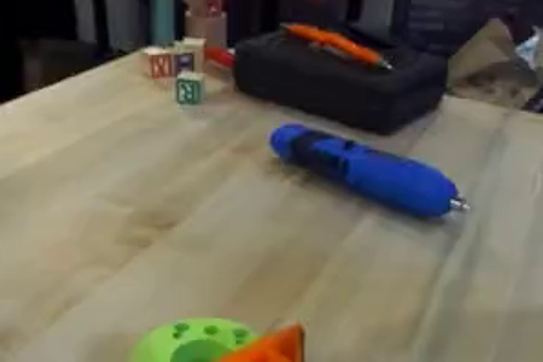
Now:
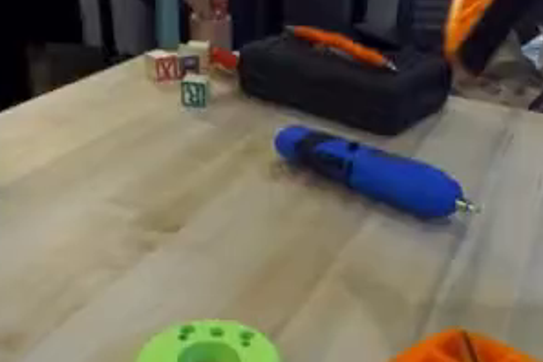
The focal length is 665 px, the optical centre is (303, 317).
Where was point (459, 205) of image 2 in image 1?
[454, 205]
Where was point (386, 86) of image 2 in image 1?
[381, 85]
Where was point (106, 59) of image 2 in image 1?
[100, 55]
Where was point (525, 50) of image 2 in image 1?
[519, 50]
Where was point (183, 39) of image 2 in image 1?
[178, 36]
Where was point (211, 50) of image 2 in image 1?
[206, 47]
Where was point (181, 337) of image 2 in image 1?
[176, 335]
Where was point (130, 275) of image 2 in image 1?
[124, 272]
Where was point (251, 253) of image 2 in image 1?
[245, 251]
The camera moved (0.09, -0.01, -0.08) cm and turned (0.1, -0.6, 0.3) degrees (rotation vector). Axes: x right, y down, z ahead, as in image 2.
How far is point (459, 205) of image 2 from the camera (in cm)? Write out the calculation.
Same point in image 1: (454, 205)
Lens distortion: small
With the camera's turn undone = (454, 205) rotated by (-0.1, 0.6, -0.3) degrees = (461, 205)
Disparity in x = 461 - 459 = 2 px, too small to triangulate
Depth by eye ≈ 61.3 cm
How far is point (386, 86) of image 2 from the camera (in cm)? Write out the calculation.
Same point in image 1: (381, 85)
Lens distortion: small
With the camera's turn undone = (381, 85) rotated by (-0.1, 0.6, -0.3) degrees = (387, 86)
Disparity in x = 387 - 386 = 1 px, too small to triangulate
Depth by eye ≈ 75.3 cm
